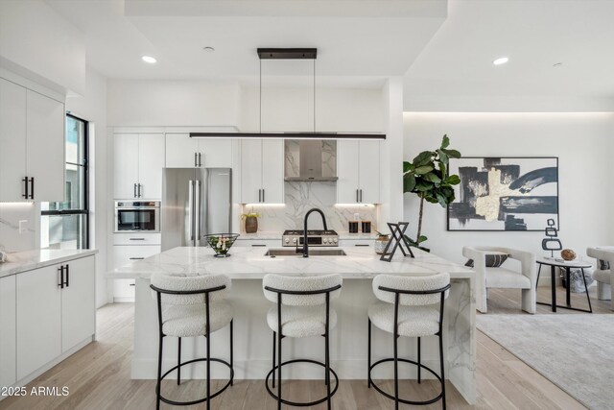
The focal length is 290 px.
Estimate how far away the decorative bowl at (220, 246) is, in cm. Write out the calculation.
Edges: (205, 236), (238, 236)
Actual size ≈ 29.9 cm
Apparent size = 238 - 205 = 33 px
Depth = focal length × actual size / apparent size = 290 × 29.9 / 33 = 262.8 cm
